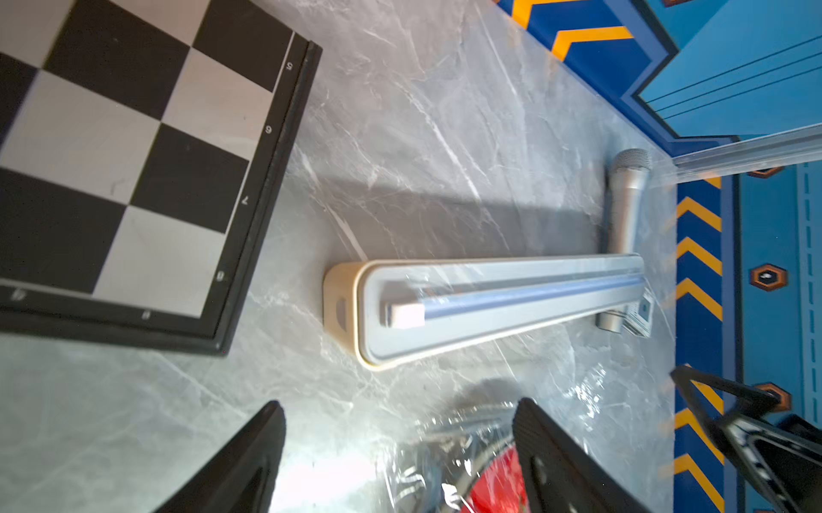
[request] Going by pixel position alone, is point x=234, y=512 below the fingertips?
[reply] Yes.
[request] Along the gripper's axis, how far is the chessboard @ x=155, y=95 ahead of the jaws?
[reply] 73 mm.
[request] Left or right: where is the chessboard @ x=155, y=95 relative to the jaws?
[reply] Left.
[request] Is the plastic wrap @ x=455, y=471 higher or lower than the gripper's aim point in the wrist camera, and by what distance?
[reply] 163 mm down.
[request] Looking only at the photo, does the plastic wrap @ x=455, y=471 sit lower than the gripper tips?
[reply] Yes.
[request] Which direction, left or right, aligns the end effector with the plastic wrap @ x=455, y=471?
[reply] Right.
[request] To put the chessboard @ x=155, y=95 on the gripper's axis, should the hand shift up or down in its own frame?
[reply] Up.
